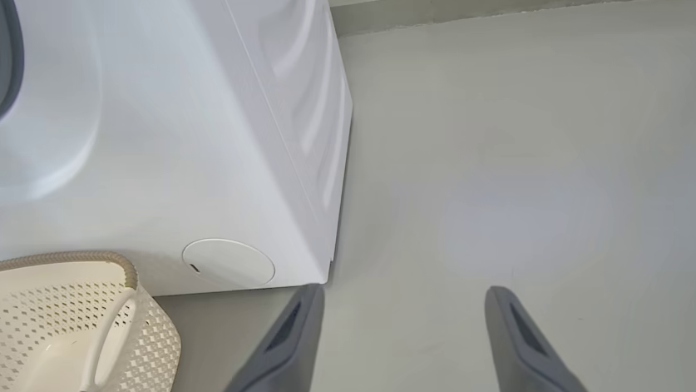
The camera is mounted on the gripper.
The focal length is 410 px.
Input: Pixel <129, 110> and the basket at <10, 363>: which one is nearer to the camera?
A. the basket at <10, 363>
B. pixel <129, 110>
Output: B
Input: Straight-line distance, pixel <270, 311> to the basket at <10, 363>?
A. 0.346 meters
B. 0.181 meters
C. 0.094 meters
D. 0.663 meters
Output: A
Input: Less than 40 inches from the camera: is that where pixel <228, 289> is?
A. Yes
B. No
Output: A
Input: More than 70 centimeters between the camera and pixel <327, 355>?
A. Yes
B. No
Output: B
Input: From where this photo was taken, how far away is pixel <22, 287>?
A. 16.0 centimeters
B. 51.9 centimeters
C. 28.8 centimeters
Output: B
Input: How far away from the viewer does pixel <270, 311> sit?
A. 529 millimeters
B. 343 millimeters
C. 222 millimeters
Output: A
